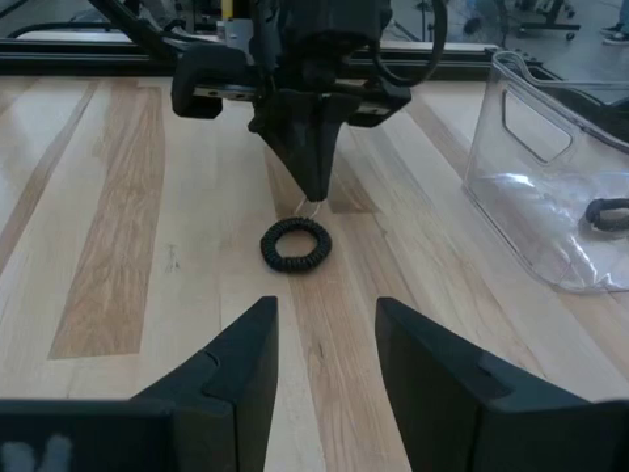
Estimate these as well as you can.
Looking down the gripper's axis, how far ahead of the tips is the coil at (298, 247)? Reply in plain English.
Something like 18.0 centimetres.

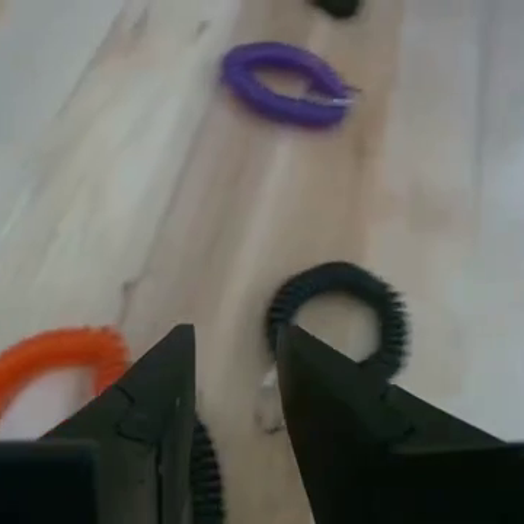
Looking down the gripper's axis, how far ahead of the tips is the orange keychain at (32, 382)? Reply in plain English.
Something like 2.6 centimetres.

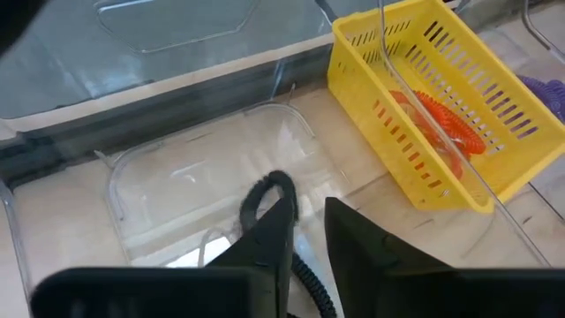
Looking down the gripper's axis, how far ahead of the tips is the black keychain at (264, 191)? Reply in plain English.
Something like 7.3 centimetres.

